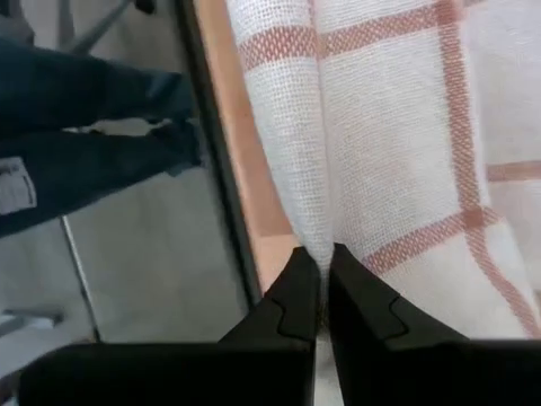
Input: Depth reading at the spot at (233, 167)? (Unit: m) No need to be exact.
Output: 0.20
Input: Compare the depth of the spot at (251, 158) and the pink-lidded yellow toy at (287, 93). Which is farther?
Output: Pink-lidded yellow toy not visible.
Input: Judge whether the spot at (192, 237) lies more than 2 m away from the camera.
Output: No.
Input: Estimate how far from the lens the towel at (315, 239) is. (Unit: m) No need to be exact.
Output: 0.09
